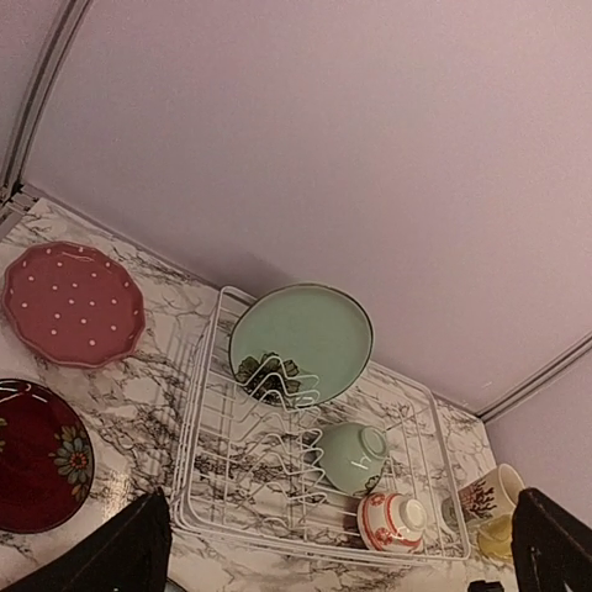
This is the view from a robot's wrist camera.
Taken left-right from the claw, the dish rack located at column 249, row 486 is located eleven centimetres left.
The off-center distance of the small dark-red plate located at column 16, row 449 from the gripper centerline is thirty-one centimetres left.
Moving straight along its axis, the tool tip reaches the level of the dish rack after twenty-eight centimetres.
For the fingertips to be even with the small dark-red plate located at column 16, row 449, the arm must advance sixteen centimetres.
